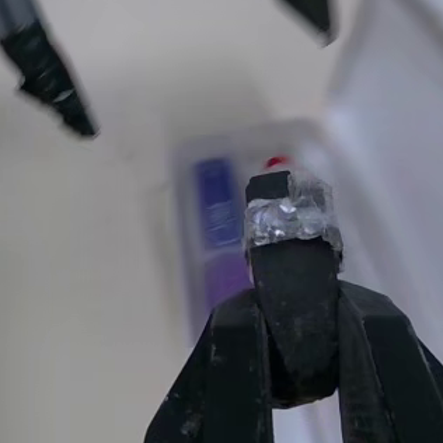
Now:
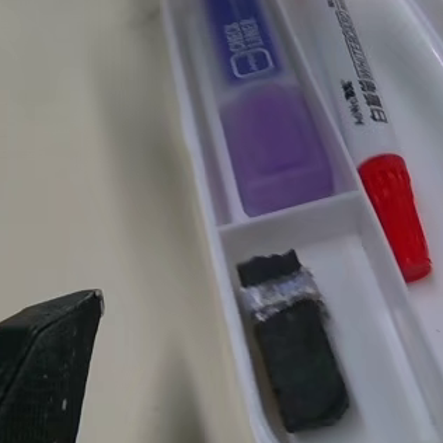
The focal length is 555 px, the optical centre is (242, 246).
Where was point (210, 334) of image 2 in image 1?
hidden
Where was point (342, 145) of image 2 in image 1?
hidden
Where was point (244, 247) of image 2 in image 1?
hidden
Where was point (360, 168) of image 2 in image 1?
hidden
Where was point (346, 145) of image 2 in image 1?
hidden
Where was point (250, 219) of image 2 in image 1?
hidden
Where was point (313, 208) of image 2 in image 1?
hidden
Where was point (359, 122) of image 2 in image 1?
hidden
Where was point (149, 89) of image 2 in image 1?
[157, 247]
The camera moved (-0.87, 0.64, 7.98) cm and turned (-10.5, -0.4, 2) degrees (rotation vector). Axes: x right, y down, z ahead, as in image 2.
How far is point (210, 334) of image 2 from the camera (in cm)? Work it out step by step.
In image 1: hidden, so can't triangulate
Estimated depth ≈ 13.9 cm
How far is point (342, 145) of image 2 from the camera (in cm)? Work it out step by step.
In image 1: hidden, so can't triangulate
Estimated depth ≈ 15.6 cm
